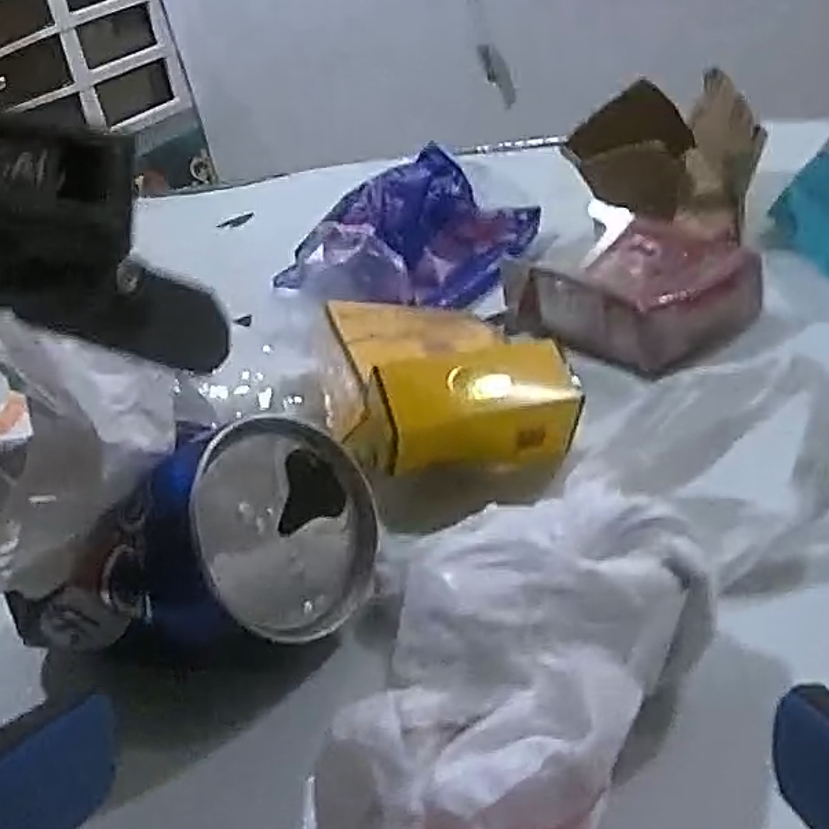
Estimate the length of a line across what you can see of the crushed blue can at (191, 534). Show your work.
True size ≈ 5.0 cm
Edges: (184, 432), (199, 650)
Apparent size = √((199 - 184)² + (650 - 432)²) = 219 px
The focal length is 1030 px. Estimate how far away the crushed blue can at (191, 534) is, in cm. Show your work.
Depth = focal length · true size / apparent size = 1030 · 5.0 / 219 = 23.5 cm
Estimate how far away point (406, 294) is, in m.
0.401
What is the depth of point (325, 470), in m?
0.250
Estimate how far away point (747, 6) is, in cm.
98.6
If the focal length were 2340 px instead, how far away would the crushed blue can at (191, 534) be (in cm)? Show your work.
Depth = focal length · true size / apparent size = 2340 · 5.0 / 219 = 53.4 cm
